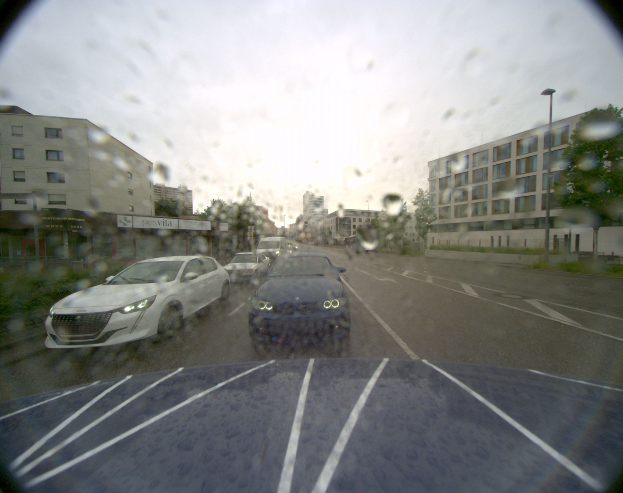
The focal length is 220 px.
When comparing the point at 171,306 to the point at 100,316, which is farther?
the point at 171,306

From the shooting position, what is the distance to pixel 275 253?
56.6ft

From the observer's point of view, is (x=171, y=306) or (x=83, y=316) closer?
(x=83, y=316)

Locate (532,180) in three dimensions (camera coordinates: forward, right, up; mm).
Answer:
(38059, 38333, 11814)

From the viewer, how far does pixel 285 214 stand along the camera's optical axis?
65.0 m

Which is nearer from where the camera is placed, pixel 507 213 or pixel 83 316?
pixel 83 316

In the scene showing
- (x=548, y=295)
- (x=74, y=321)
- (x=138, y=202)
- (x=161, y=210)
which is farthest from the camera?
(x=161, y=210)

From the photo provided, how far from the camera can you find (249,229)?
4074cm

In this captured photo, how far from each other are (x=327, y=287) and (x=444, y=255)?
19.8 m

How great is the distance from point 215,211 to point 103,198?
60.4 feet

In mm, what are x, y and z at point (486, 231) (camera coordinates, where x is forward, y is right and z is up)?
(42185, 33513, 3431)

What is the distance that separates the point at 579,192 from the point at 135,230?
1108 inches

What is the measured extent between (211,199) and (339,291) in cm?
4745

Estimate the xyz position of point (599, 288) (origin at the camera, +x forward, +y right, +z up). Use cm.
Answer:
(761, 997, -136)

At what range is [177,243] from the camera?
751 inches

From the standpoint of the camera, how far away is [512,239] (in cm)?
3914

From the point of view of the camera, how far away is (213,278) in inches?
233

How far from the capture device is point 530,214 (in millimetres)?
36801

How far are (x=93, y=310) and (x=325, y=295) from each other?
362cm

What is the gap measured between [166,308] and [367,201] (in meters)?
43.5

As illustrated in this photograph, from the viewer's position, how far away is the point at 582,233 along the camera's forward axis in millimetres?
32997

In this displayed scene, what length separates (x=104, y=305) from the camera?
11.4 feet

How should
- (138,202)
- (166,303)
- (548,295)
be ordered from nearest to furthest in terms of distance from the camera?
(166,303)
(548,295)
(138,202)
